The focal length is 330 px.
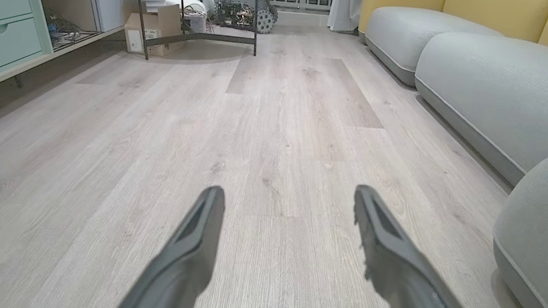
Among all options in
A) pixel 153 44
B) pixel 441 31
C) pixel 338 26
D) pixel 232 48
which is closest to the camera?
pixel 441 31

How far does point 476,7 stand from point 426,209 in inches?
74.64

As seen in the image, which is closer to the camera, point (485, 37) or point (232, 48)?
point (485, 37)

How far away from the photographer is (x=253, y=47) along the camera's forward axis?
2.50 meters

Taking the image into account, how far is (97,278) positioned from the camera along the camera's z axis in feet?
2.24

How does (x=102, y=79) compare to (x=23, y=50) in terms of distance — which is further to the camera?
(x=102, y=79)

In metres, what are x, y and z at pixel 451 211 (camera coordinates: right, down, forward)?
(0.506, 0.165, 0.898)

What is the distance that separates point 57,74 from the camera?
5.793 ft

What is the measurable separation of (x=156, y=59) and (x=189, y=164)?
1.28 m

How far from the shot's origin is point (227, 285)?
673 mm

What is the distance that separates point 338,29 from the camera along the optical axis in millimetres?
3373

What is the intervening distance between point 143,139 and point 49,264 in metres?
0.56

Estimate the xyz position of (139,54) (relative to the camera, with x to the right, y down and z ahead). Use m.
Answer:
(-0.855, -0.633, 2.143)

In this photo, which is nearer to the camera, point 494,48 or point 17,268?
point 17,268

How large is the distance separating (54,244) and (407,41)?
182.3cm

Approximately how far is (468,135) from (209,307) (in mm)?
1088

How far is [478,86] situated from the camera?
1.16 metres

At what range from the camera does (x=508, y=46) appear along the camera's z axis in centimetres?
126.4

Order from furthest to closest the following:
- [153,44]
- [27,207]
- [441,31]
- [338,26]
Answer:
[338,26]
[153,44]
[441,31]
[27,207]

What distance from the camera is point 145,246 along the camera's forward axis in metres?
0.76

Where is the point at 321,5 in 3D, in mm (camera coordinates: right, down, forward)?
(528, -1657, 3629)

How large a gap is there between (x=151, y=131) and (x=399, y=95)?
1264 millimetres

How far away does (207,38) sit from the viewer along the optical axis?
2352mm
